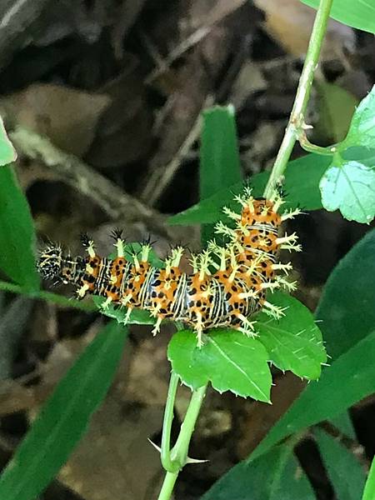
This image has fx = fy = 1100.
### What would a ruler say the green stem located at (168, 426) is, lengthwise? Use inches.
0.5 inches

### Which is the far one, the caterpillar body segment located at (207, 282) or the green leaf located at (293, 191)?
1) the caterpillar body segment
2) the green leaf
2)

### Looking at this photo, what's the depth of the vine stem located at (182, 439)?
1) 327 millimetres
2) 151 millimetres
2)

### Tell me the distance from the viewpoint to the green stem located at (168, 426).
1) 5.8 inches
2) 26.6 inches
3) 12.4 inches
1)

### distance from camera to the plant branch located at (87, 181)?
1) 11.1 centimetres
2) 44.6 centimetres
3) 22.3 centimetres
3)

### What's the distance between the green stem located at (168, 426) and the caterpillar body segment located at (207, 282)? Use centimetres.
2.2 centimetres

